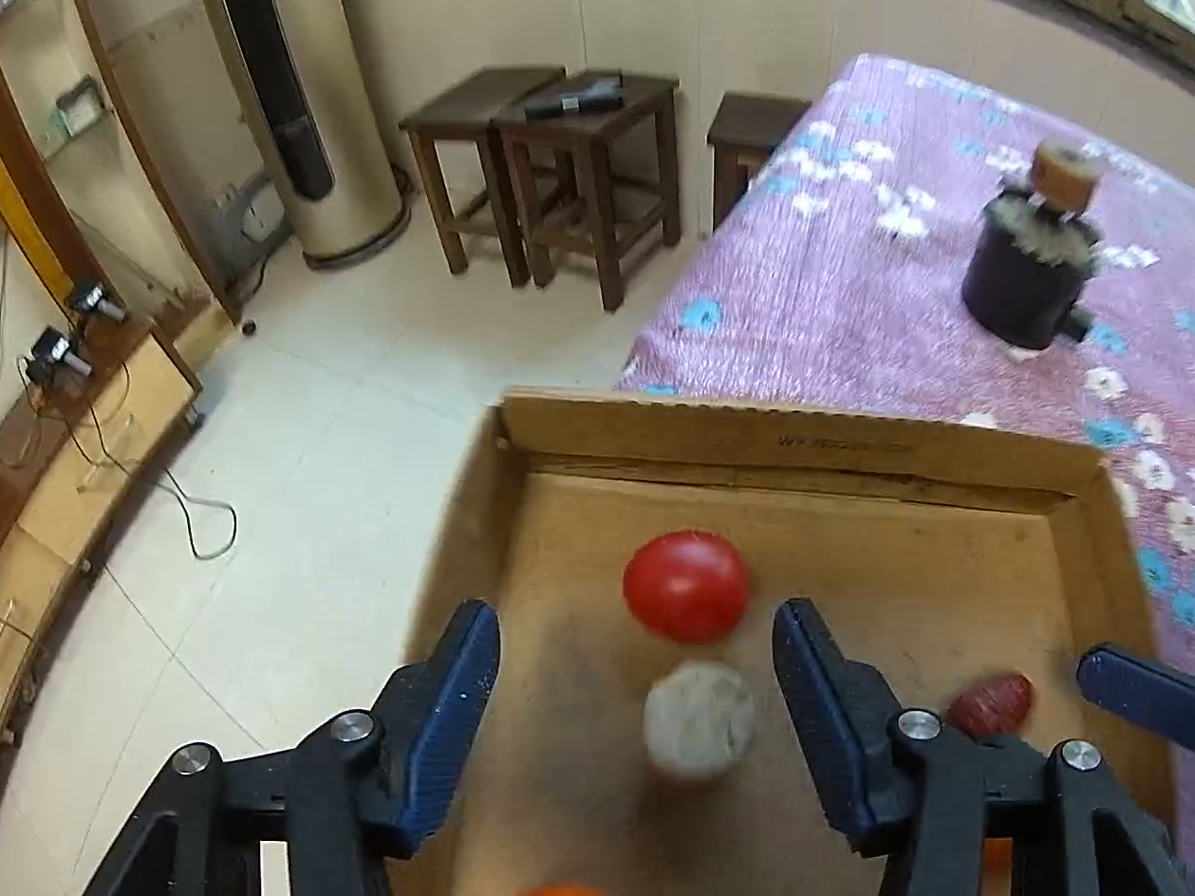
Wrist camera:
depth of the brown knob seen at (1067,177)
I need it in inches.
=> 7.0in, roughly.
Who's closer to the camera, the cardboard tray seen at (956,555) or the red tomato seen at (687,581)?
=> the red tomato
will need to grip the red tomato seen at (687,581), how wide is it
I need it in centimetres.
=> Just about 3.2cm.
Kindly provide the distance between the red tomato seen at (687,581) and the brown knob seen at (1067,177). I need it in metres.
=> ~0.232m
